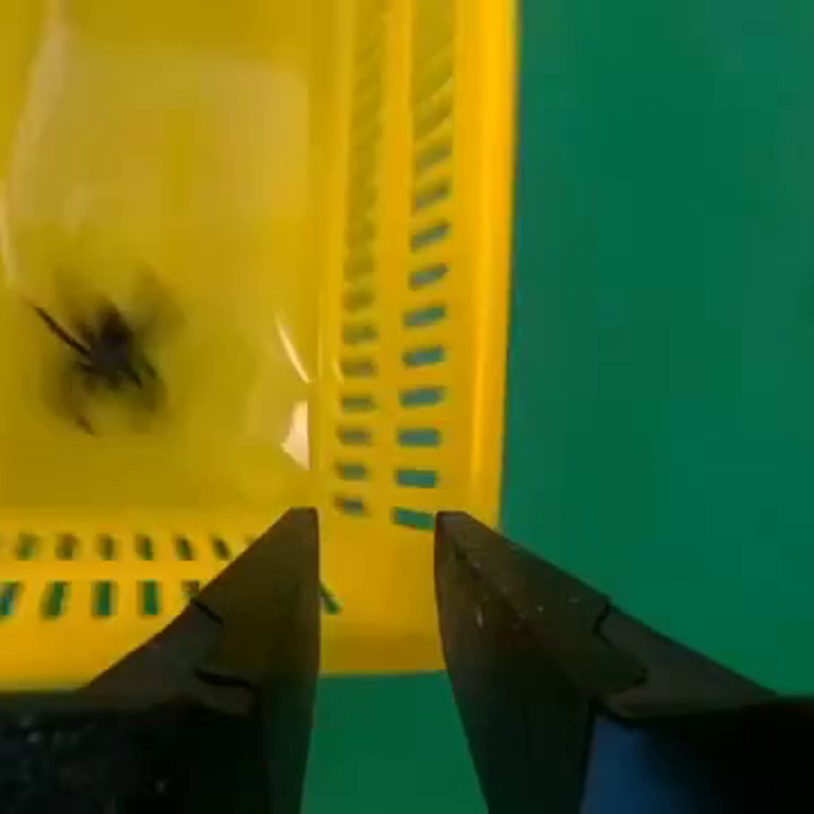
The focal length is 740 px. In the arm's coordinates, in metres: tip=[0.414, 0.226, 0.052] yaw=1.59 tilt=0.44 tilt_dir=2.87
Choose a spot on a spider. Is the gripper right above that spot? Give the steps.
Spider: at (105, 358)
Going straight down, the gripper lands at: (333, 520)
Gap right in the picture ≈ -0.046 m
Gap up in the picture ≈ 0.033 m
Picture right, in the arm's axes = (cos(yaw), sin(yaw)) = (cos(1.59), sin(1.59)) = (-0.019, 1.000)
Picture up, in the arm's axes = (-sin(yaw), cos(yaw)) = (-1.000, -0.019)
Move = gap right × picture right + gap up × picture up = -0.046 × (-0.019, 1.000) + 0.033 × (-1.000, -0.019) = (-0.032, -0.047) m
New position = tip + move = (0.414, 0.226) + (-0.032, -0.047) = (0.382, 0.179) m
Distance to move = √((-0.032)² + (-0.047)²) = 0.057 m
Lined up (within 0.02 m)? 0.057 ≥ 0.02, so no
